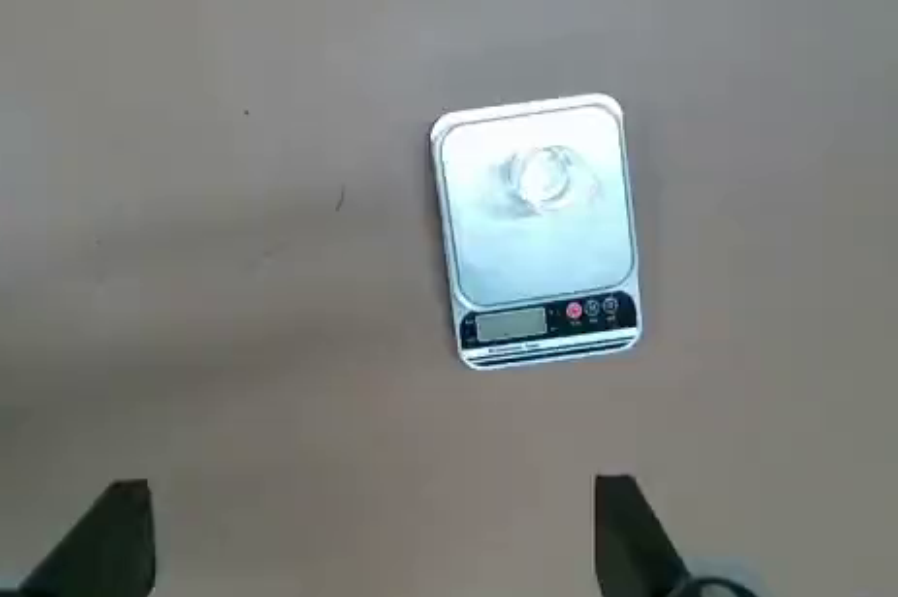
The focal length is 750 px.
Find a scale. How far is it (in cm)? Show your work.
Position in the image: (505, 254)
Opposite edges: (522, 102), (555, 360)
Size in the image = √((555 - 522)² + (360 - 102)²) = 260 px
Real size ≈ 20.5 cm
Depth = focal length · real size / size in the image = 750 · 20.5 / 260 = 59.1 cm
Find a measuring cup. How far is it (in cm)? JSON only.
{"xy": [545, 179], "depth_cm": 56.0}
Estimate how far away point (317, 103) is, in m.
0.583
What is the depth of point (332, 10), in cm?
57.4
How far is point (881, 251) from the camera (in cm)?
61.1
